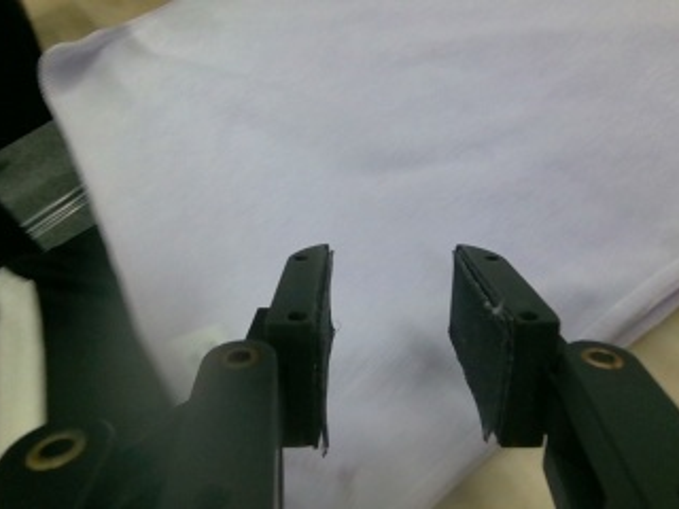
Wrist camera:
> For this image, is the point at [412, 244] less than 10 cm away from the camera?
no
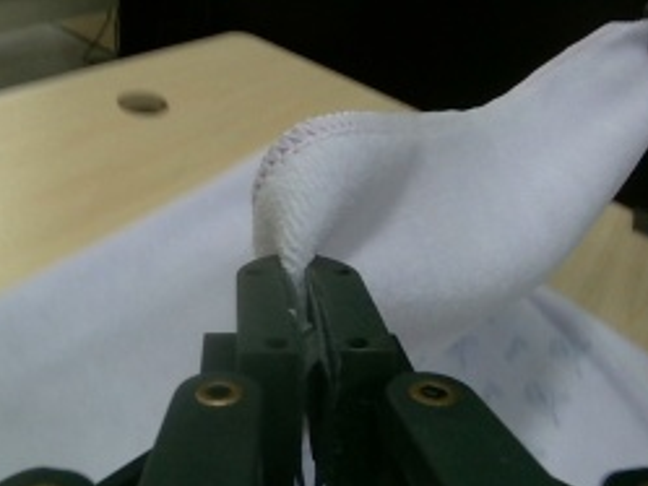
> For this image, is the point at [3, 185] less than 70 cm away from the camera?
yes
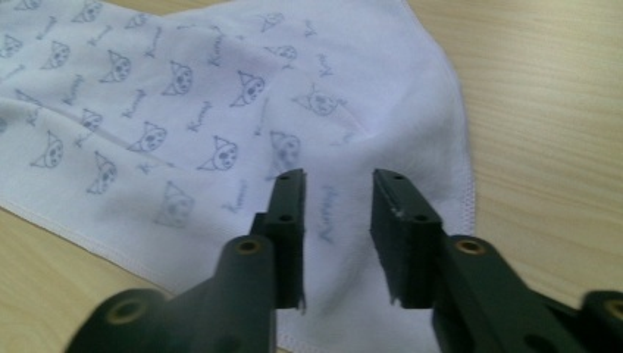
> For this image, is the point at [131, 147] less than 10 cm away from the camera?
no
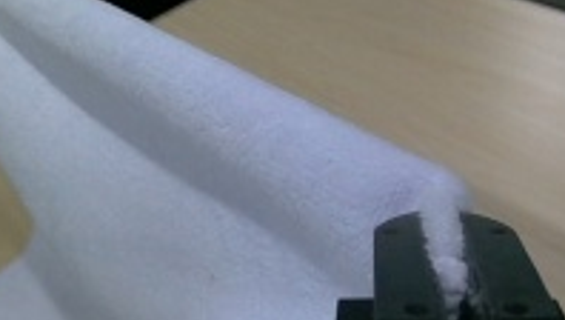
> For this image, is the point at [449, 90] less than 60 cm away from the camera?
yes
